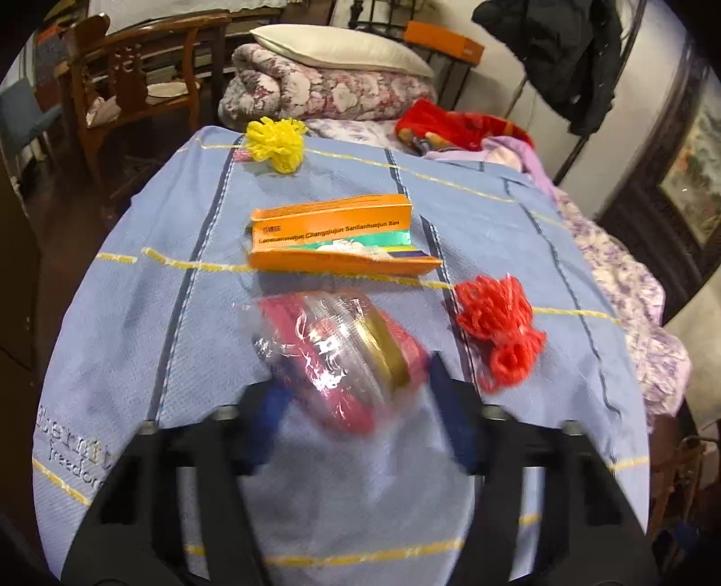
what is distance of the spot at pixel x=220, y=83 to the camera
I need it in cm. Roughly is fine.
Maybe 100 cm.

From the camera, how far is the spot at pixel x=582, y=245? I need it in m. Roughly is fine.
Approximately 0.65 m.

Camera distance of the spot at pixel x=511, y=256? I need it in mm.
I'd estimate 220 mm.

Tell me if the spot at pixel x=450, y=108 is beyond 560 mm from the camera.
Yes.

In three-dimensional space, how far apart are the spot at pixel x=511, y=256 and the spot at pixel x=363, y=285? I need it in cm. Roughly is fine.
Estimated: 14 cm.

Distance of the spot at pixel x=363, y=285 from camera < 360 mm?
Yes.

